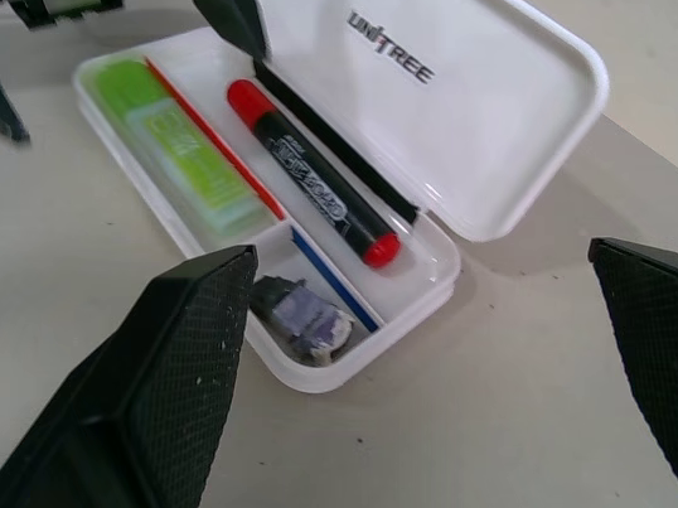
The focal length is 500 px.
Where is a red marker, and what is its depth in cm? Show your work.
Location: (349, 214)
Edge pixels: (298, 185), (325, 160)
Size in pixels = √((325 - 298)² + (185 - 160)²) = 37 px
Real size ≈ 1.6 cm
Depth = focal length · real size / size in pixels = 500 · 1.6 / 37 = 21.6 cm
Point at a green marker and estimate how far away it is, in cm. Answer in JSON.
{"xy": [161, 136], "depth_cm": 22.0}
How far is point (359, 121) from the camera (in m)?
0.238
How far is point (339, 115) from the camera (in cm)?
24.3
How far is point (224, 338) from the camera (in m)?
0.084
